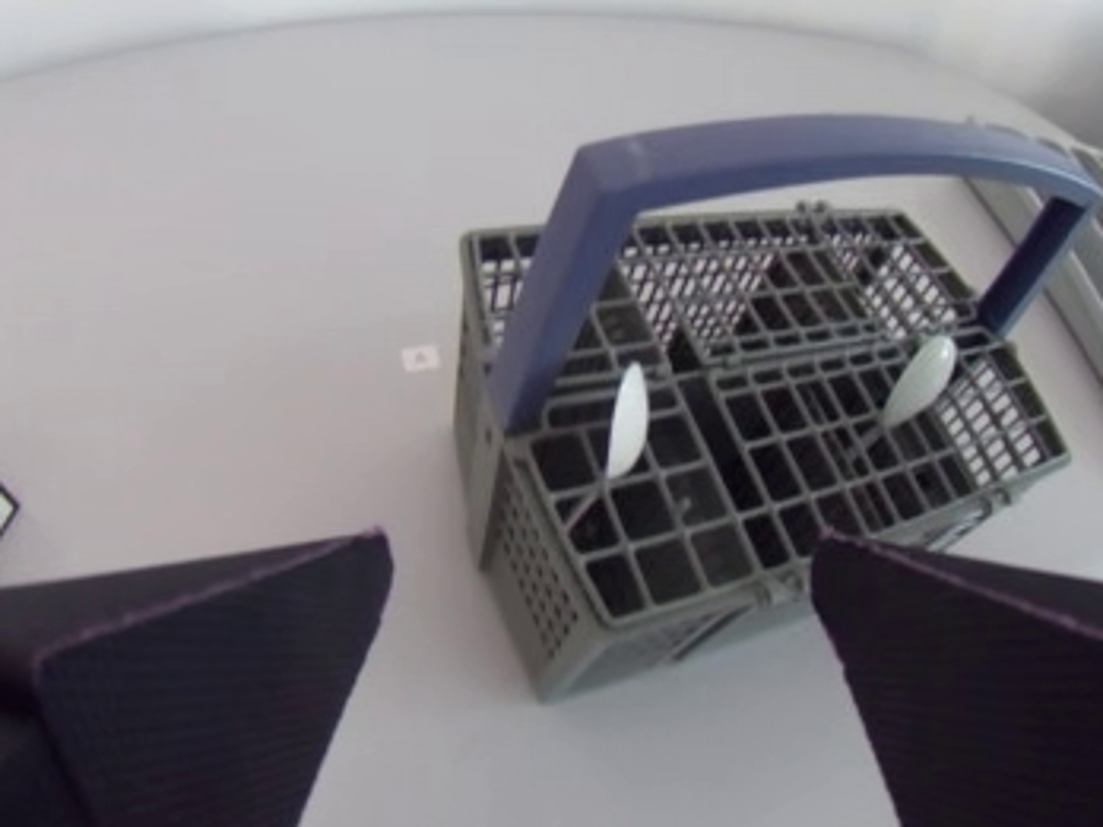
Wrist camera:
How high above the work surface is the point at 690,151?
Around 21.1 cm

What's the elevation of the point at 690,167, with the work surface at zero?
Around 21.0 cm

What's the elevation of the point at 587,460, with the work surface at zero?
Around 12.1 cm

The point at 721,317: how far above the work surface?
Around 11.8 cm

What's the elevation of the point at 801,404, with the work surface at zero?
Around 12.1 cm

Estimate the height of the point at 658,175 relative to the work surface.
Around 20.9 cm

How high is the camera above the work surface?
Around 29.4 cm

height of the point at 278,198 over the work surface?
Around 0.0 cm

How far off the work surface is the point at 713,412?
Around 11.8 cm

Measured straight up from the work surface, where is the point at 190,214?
Around 0.0 cm

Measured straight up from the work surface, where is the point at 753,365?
Around 12.2 cm

